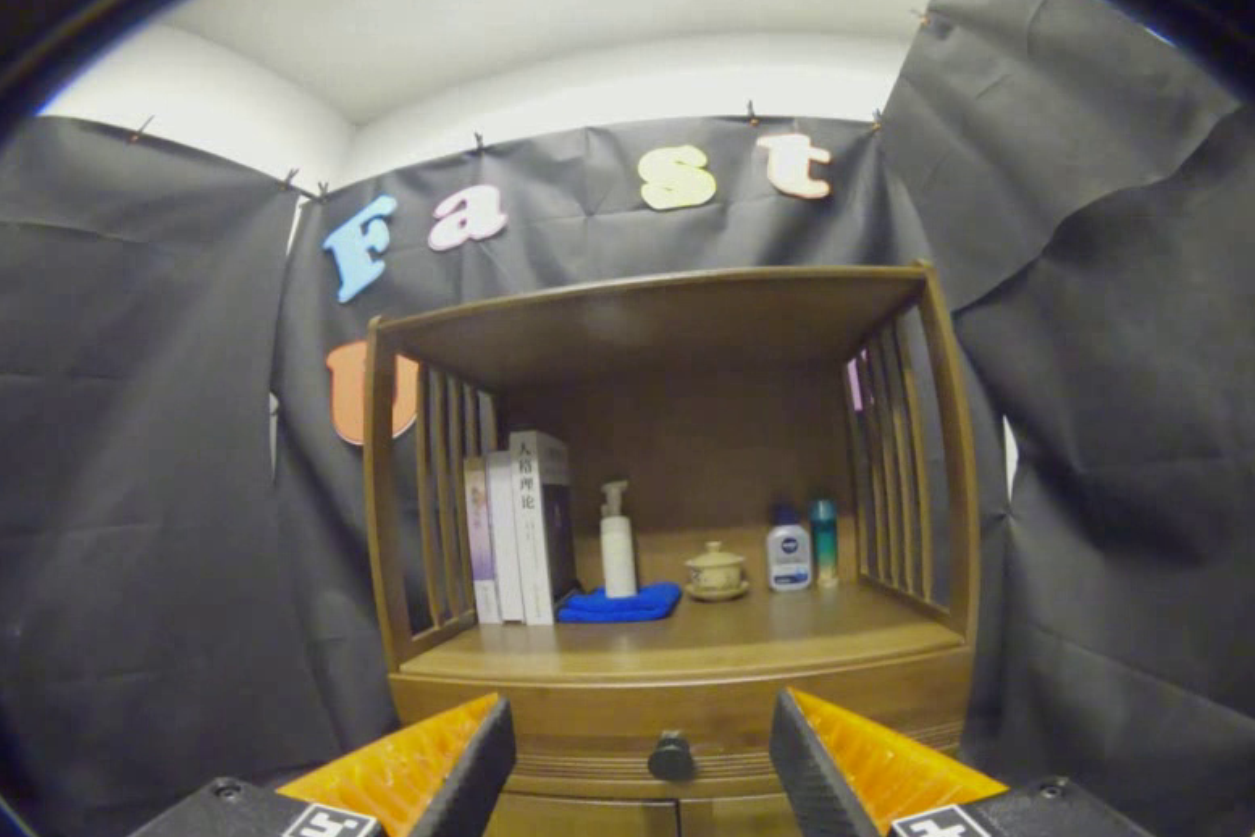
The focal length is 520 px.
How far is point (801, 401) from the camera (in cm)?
75.1
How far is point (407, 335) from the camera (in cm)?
48.2
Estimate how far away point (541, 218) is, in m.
1.204
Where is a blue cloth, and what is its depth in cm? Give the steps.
Position in the image: (650, 603)
Edge pixels: (557, 613), (679, 598)
Apparent span = √((679 - 557)² + (613 - 598)²) = 123 px
True span ≈ 15.3 cm
Distance = focal length · true span / apparent span = 520 · 15.3 / 123 = 64.7 cm
